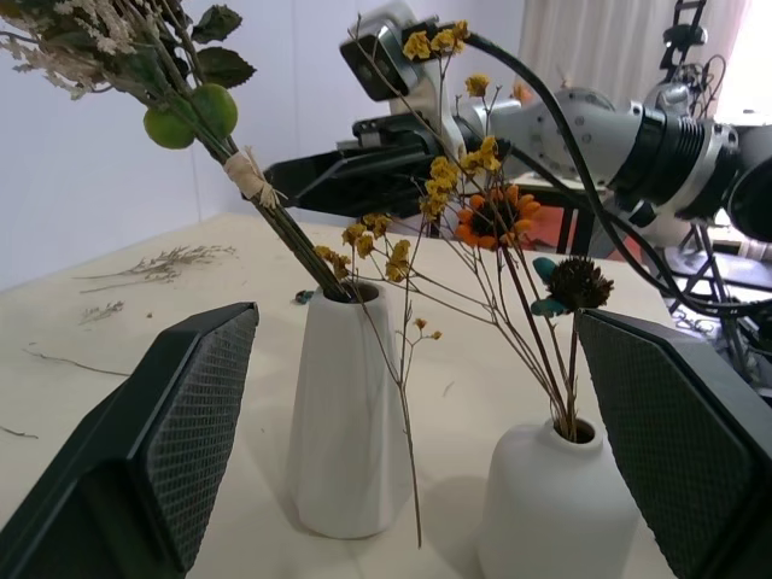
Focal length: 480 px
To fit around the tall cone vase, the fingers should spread 6.0 cm.
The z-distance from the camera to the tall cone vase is 25.0 cm.
